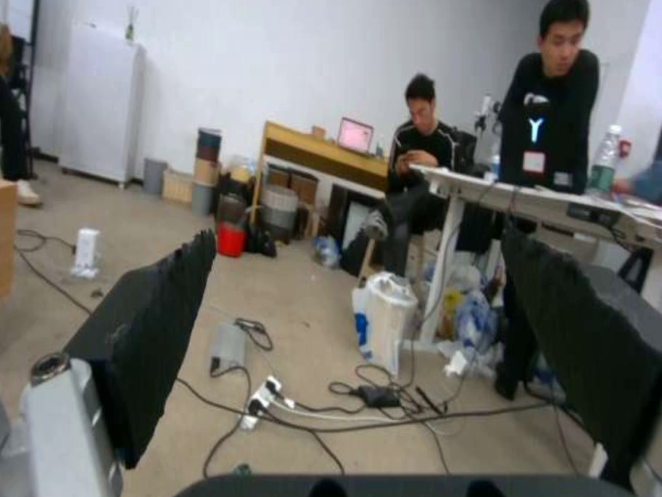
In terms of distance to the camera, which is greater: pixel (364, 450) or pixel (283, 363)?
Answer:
Pixel (283, 363)
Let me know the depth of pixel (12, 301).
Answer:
~1.29 m
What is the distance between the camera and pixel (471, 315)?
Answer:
~2.09 m
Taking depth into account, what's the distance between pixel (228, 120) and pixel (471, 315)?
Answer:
~2.92 m
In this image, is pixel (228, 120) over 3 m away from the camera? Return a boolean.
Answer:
True
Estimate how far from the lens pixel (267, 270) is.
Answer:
~2.43 m
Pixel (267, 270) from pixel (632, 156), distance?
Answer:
~3.04 m
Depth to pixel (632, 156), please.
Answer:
~2.88 m
